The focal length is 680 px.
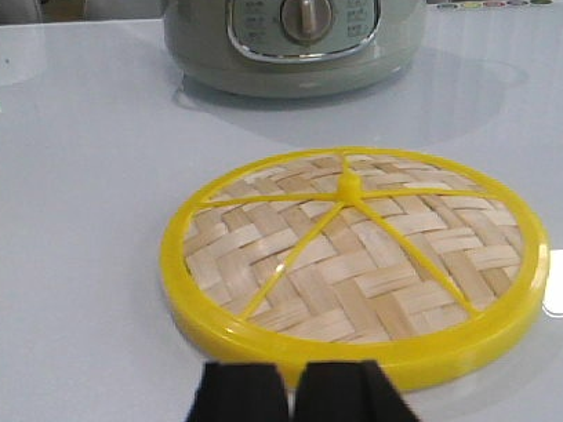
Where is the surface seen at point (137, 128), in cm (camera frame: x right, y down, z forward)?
(-12.2, -6.9, 57.9)

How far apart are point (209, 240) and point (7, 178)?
0.701 ft

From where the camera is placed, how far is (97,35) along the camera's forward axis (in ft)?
2.613

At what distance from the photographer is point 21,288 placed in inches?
15.70

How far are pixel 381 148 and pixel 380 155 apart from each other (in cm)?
1.5

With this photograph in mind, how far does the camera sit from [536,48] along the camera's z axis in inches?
27.52

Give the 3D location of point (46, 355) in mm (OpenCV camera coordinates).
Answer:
(-121, 74, 351)

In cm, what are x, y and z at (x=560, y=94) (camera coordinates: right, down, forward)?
(24.5, -10.2, 60.2)

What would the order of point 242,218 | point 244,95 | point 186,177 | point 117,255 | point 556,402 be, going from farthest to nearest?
point 244,95, point 186,177, point 117,255, point 242,218, point 556,402

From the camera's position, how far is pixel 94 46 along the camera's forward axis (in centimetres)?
76.4

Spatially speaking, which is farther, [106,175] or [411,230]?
[106,175]

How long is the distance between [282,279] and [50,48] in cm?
53.2

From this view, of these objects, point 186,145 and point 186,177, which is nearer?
point 186,177

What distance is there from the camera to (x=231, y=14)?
0.546m

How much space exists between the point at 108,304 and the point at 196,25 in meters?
0.284

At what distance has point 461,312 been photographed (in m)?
0.327

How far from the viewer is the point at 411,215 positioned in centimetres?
37.6

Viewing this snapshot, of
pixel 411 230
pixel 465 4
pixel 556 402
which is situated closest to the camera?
pixel 556 402

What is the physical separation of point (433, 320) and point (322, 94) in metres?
0.310

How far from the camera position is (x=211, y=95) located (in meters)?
0.632

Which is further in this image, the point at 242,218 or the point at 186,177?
the point at 186,177

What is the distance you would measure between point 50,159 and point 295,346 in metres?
0.310

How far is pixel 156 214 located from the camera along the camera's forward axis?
0.462m
